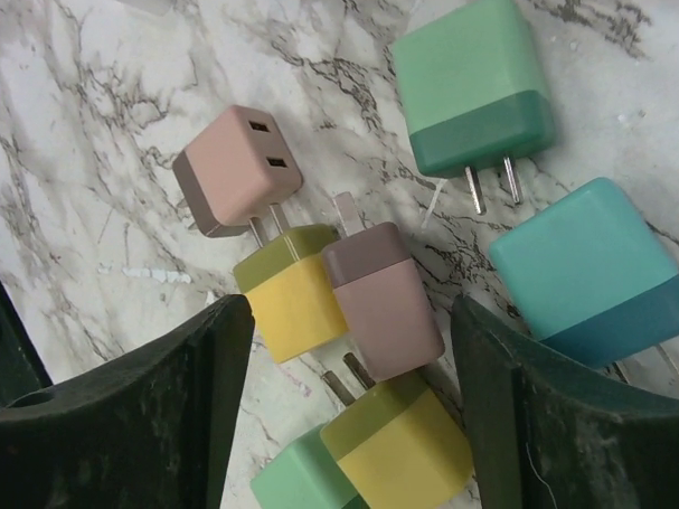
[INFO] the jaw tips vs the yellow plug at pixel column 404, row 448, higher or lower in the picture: higher
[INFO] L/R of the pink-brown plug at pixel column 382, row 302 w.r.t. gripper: right
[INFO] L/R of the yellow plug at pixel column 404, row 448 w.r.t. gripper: right
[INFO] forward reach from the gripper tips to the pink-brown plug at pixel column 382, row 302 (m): 0.009
